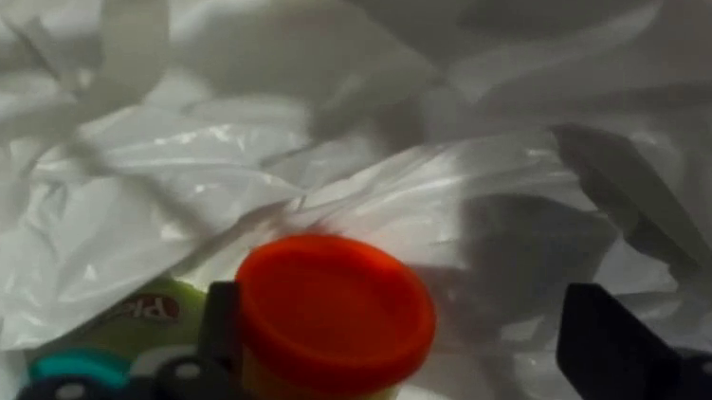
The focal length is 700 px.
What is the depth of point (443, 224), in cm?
18.1
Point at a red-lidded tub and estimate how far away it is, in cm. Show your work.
Pixel: (336, 318)
Edge pixels: (235, 275), (409, 376)
Size in the image = sqrt((409 - 235)^2 + (376 - 275)^2) = 201 px
True size ≈ 4.7 cm
Depth = focal length * true size / size in the image = 700 * 4.7 / 201 = 16.4 cm
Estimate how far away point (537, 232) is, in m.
0.18
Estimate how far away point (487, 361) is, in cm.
19.2
